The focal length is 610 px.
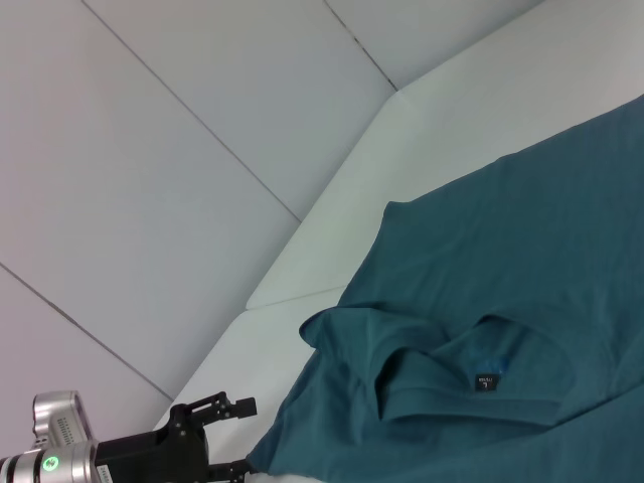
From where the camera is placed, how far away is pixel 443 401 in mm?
443

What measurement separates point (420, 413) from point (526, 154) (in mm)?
334

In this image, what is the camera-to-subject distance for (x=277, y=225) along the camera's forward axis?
3.592 ft

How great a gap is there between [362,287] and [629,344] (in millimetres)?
364

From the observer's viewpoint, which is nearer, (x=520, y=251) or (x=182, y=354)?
(x=520, y=251)

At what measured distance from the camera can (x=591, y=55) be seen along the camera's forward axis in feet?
2.358

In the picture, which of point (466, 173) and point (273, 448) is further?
point (466, 173)

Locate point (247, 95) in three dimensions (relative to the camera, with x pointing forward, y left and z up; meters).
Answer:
(1.075, 0.142, 0.263)

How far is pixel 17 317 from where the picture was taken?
2.820 ft

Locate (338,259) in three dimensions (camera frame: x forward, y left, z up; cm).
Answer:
(84.2, -1.5, -2.0)

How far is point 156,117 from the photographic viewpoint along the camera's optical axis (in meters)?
0.989

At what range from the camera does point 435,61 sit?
3.814ft

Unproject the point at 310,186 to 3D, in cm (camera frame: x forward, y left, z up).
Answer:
(113.9, 3.3, 10.9)

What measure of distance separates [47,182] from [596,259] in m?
0.760

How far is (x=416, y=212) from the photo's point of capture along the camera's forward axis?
74.9 centimetres

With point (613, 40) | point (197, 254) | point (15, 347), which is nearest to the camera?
point (613, 40)

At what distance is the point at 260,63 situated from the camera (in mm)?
1090

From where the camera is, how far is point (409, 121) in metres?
1.064

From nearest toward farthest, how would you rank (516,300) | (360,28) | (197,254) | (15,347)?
(516,300) < (15,347) < (197,254) < (360,28)

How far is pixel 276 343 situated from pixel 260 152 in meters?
0.419

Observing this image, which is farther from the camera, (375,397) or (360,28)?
(360,28)

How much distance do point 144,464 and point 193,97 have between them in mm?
662

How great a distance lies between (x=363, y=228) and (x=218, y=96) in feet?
1.256
